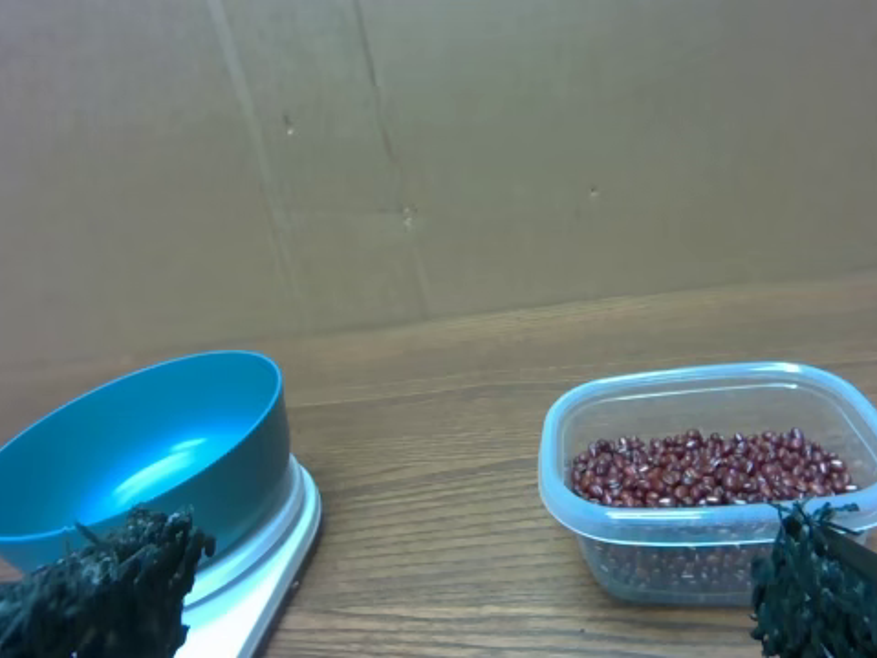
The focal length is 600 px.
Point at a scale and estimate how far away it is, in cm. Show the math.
Location: (244, 583)
Endpoints: (226, 551), (288, 591)
Apparent span = √((288 − 226)² + (591 − 551)²) = 74 px
Real span ≈ 4.0 cm
Distance = focal length × real span / apparent span = 600 × 4.0 / 74 = 32.4 cm
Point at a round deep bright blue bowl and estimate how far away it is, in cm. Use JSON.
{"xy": [167, 440], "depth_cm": 40.9}
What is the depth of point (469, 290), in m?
0.643
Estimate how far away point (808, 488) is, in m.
0.281
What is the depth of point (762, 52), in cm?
51.6
